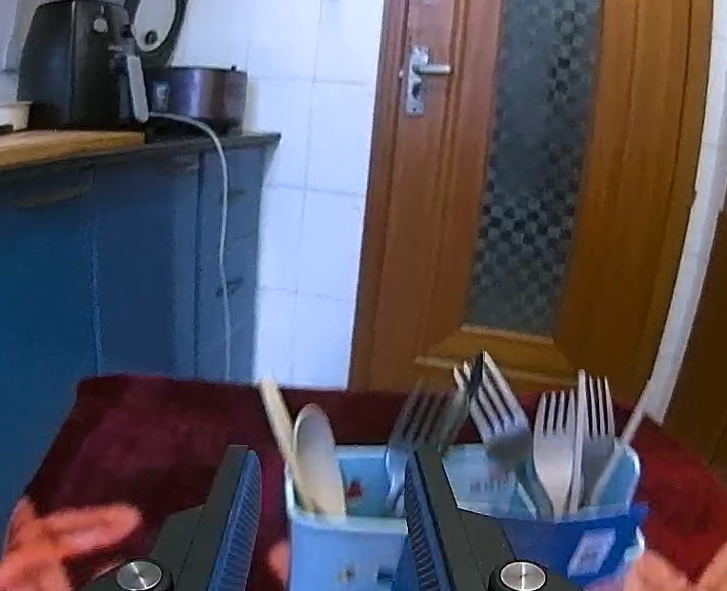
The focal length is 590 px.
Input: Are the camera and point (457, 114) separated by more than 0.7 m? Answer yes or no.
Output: Yes.
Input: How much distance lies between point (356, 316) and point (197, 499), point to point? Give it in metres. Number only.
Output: 1.25
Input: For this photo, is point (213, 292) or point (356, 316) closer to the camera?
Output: point (213, 292)
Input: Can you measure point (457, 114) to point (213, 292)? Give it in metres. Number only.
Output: 0.75
